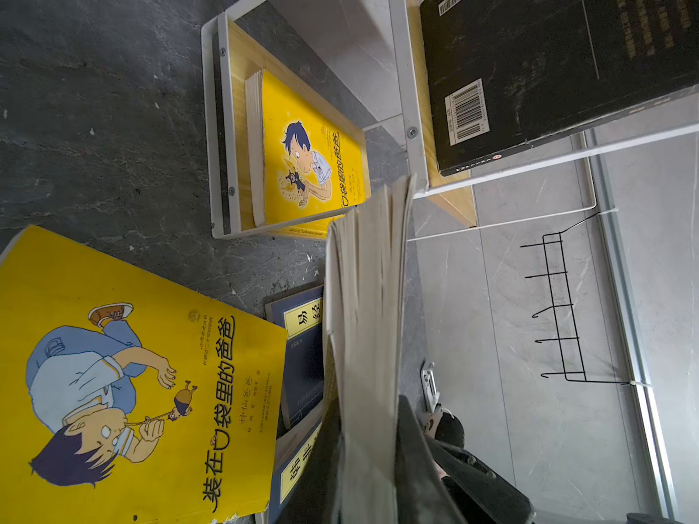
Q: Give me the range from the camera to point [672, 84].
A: 5.5 in
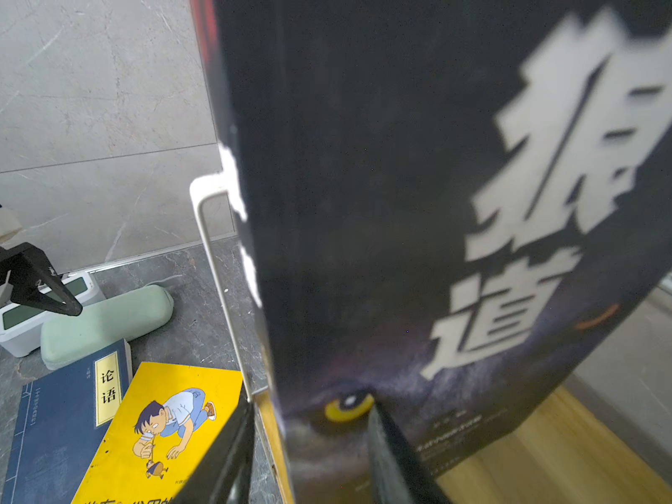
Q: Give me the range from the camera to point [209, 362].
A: 16.4 in
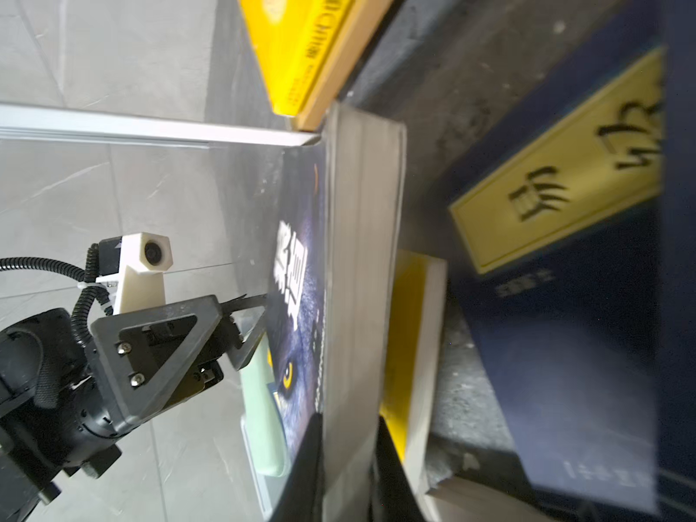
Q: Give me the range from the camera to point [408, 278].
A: 5.2 in
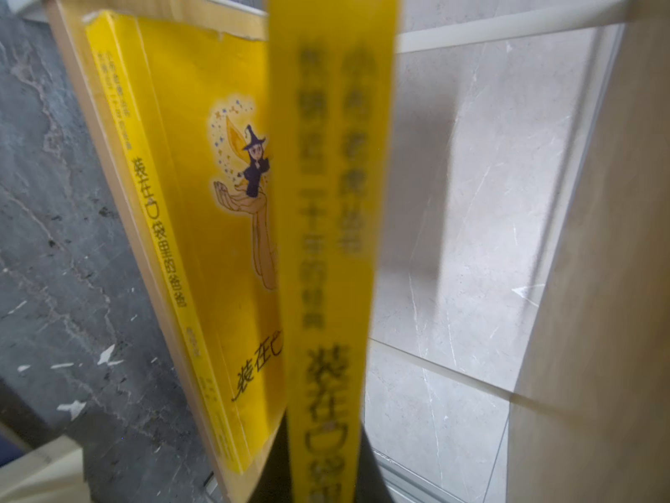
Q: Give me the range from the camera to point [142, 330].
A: 6.0 in
